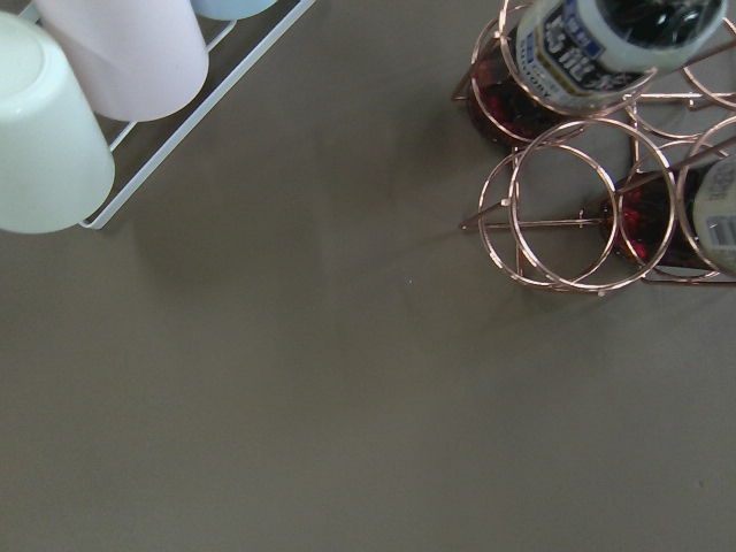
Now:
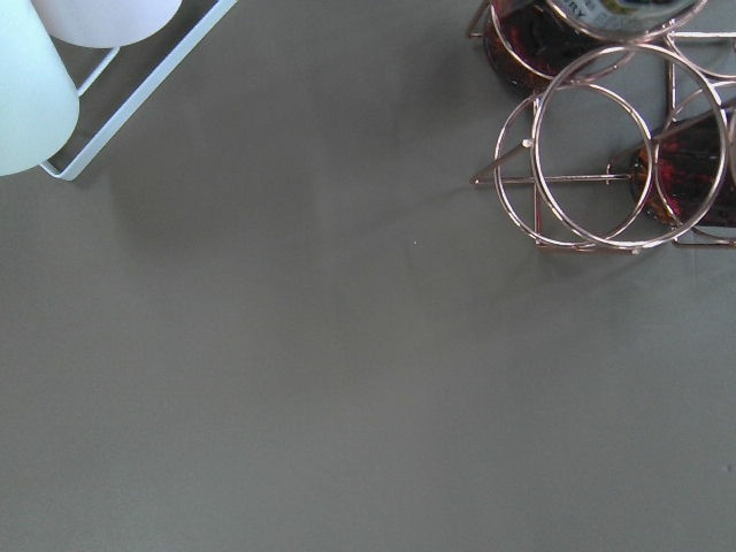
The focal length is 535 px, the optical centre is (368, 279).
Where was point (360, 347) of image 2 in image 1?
[361, 378]
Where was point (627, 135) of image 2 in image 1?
[596, 186]
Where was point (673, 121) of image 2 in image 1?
[636, 173]
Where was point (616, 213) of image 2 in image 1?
[590, 253]
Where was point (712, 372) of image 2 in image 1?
[681, 396]
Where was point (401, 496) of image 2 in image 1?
[401, 516]
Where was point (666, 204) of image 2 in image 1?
[630, 247]
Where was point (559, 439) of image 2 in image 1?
[544, 460]
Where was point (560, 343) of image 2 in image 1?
[543, 371]
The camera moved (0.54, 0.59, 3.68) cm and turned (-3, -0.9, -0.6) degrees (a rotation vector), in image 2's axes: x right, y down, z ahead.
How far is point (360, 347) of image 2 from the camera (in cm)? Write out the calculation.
Match in image 1: (361, 378)
Lens distortion: small
Corrected for the turn = (361, 378) rotated by (3, 0.9, 0.6) degrees = (369, 349)
Disparity in x = 369 - 360 = 9 px, too small to triangulate
Depth: about 35.0 cm
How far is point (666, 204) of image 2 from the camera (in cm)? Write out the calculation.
Match in image 1: (630, 247)
Lens distortion: small
Corrected for the turn = (630, 247) rotated by (3, 0.9, 0.6) degrees = (642, 221)
Disparity in x = 642 - 666 = -24 px
Pixels from centre = 642 - 368 = 274 px
Depth = (focal length * move right - pixels from centre * move ahead) / disparity = (535 * 0.54 - 274 * 3.68) / (-24) = (288.9 - 1008.32) / (-24) = -719.42 / (-24) = 30.0 cm
